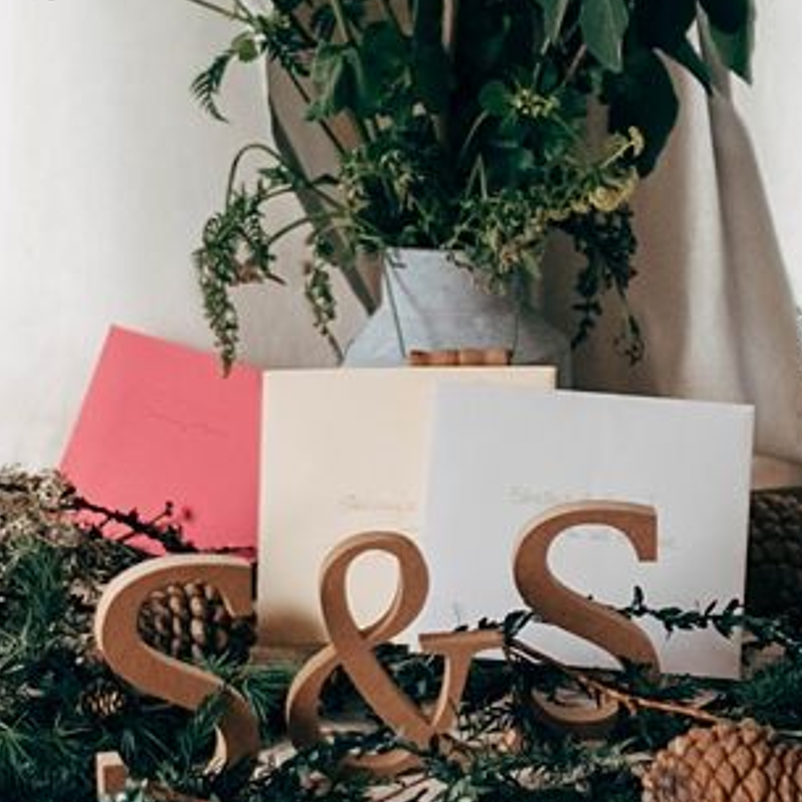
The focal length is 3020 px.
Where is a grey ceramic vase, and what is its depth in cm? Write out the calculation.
Position in the image: (450, 316)
Endpoints: (377, 303), (566, 337)
Apparent span = √((566 - 377)² + (337 - 303)²) = 192 px
Actual span ≈ 12.4 cm
Depth = focal length × actual span / apparent span = 3020 × 12.4 / 192 = 195.0 cm
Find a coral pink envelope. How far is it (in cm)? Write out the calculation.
Position in the image: (169, 440)
Endpoints: (103, 340), (251, 548)
Apparent span = √((251 - 103)² + (548 - 340)²) = 255 px
Actual span ≈ 16.7 cm
Depth = focal length × actual span / apparent span = 3020 × 16.7 / 255 = 197.8 cm
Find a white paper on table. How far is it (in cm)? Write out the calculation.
Position in the image: (585, 466)
Endpoints: (429, 493), (745, 527)
Apparent span = √((745 - 429)² + (527 - 493)²) = 318 px
Actual span ≈ 18.2 cm
Depth = focal length × actual span / apparent span = 3020 × 18.2 / 318 = 172.8 cm
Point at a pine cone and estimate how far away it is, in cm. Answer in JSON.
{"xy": [753, 795], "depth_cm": 151.3}
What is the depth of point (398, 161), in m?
1.942
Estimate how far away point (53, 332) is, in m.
2.270
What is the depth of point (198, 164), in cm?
225.7
